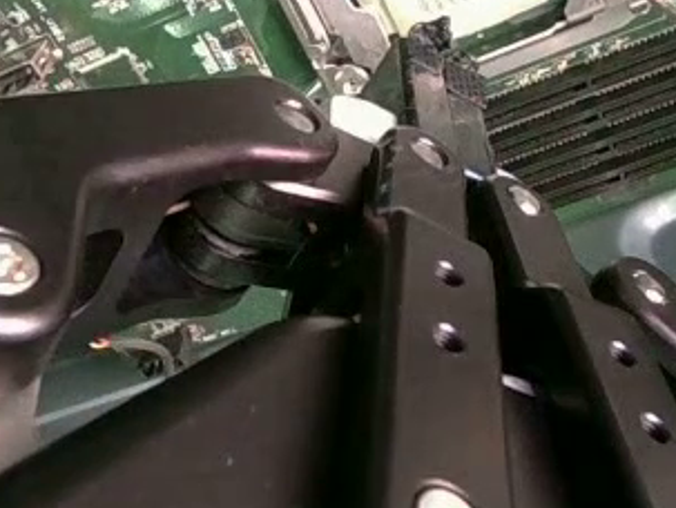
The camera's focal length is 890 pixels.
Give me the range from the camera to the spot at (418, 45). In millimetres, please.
153mm.

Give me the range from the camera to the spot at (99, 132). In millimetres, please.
91mm.

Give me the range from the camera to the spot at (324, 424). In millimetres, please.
79mm.

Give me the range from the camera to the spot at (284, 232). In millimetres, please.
113mm.

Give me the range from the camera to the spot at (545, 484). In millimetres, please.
85mm.

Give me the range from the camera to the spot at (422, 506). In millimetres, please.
66mm.

